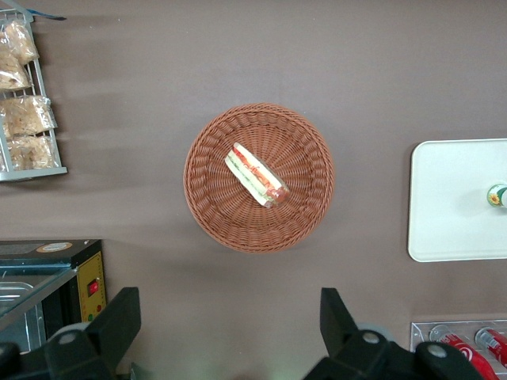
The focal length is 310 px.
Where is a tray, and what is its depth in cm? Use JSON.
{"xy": [455, 225], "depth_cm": 64.3}
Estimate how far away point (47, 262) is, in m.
0.529
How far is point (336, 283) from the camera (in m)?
0.692
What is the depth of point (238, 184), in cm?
61.2
